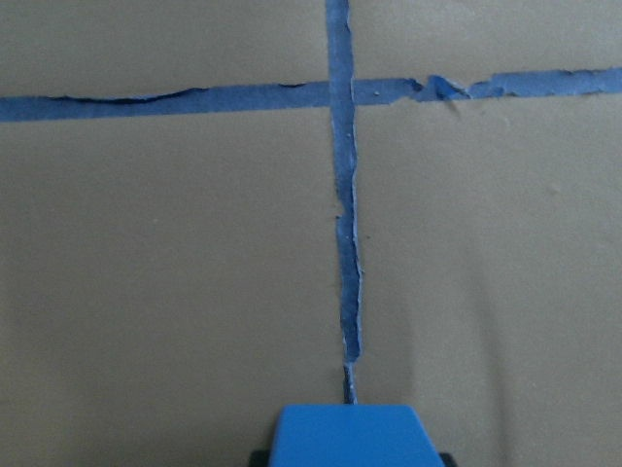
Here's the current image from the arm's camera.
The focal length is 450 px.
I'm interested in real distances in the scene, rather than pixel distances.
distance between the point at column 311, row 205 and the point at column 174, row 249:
0.056 meters.
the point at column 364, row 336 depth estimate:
0.176 meters.
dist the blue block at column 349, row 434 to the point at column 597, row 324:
0.110 meters.
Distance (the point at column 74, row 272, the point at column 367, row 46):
0.145 meters.
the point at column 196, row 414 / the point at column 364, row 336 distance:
0.073 meters.
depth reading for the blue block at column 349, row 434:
0.141 meters.
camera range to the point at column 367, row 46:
0.175 meters.
